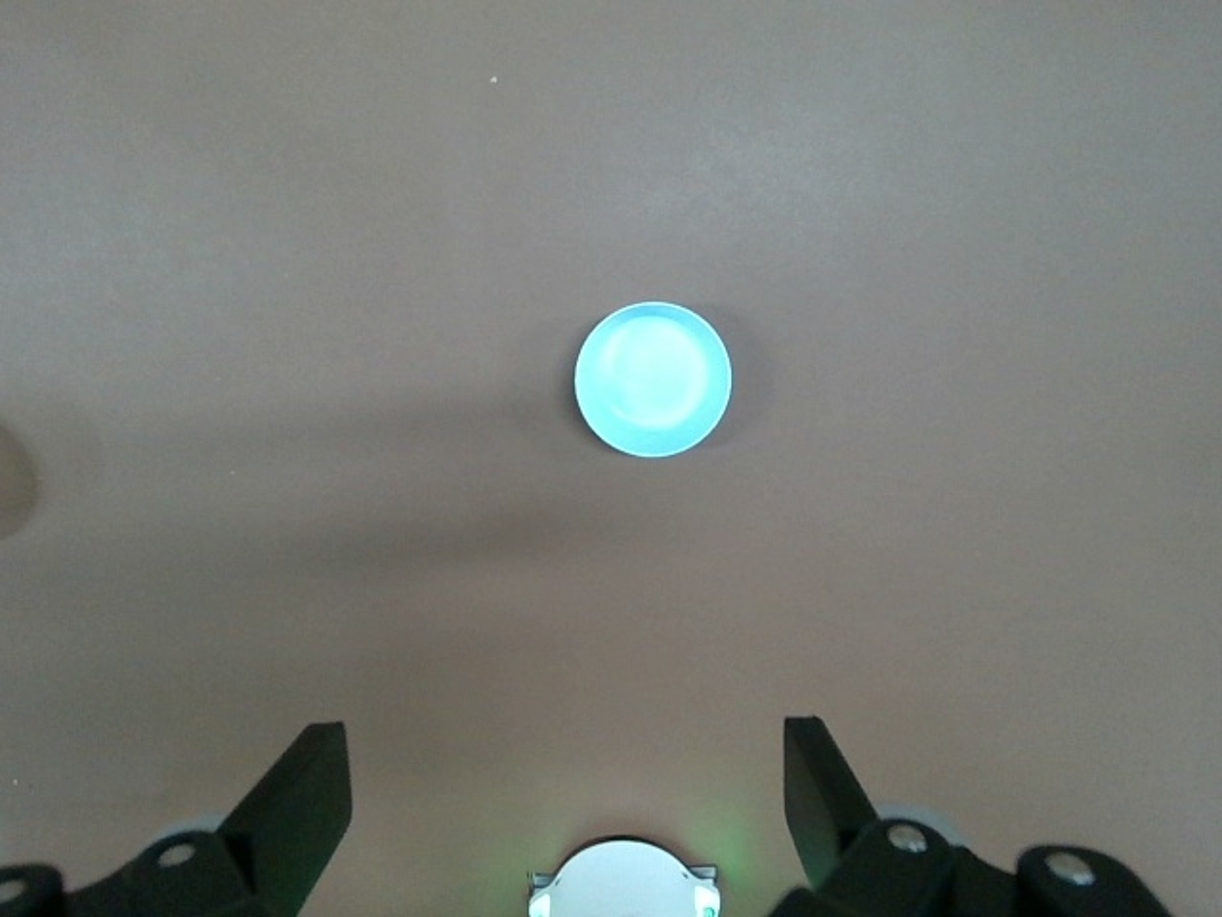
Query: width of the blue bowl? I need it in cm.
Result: approx. 12.2 centimetres
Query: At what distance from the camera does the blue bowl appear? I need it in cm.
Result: approx. 60.4 centimetres
